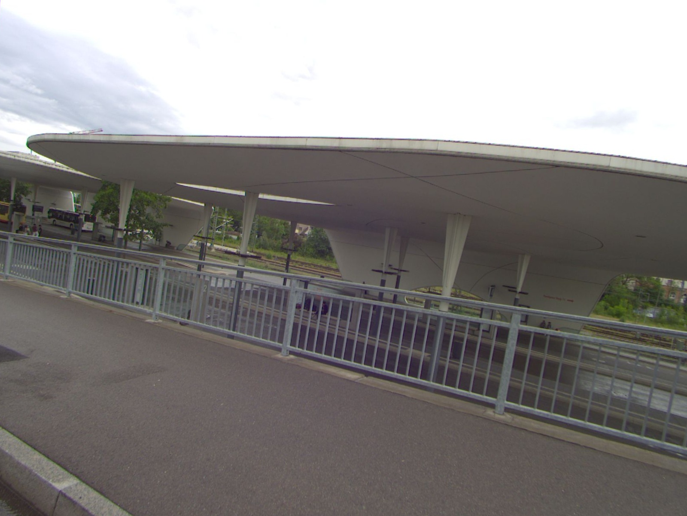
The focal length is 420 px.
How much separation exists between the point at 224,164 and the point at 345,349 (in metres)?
12.1

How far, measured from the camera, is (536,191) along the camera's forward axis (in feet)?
34.3

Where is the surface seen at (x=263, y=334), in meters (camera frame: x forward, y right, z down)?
(22.86, -4.37, 4.01)

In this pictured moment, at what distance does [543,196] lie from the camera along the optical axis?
418 inches

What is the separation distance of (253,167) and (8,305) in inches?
336

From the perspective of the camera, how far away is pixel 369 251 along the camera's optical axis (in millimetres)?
49944

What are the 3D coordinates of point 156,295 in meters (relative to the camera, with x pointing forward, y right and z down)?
(6.33, -2.86, 0.55)

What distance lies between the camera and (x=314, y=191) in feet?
48.4

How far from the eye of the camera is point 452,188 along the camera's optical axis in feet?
37.1

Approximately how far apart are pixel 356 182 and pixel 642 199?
273 inches

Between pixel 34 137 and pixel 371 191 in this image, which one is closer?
pixel 371 191

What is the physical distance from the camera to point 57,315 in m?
6.10

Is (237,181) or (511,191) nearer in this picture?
(511,191)

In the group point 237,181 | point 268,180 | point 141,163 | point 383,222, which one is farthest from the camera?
point 383,222

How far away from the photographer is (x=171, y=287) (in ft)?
20.3

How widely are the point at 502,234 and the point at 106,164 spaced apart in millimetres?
18061

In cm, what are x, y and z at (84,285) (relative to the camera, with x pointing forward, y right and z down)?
(739, -467, 47)

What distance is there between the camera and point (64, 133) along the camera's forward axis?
17.5m

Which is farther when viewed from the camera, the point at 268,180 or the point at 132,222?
the point at 132,222

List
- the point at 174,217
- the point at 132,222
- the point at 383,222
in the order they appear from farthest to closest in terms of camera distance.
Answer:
the point at 174,217
the point at 132,222
the point at 383,222

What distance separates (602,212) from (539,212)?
4.67ft

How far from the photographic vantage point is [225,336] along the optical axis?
20.6 meters

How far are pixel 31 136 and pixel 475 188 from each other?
2020cm
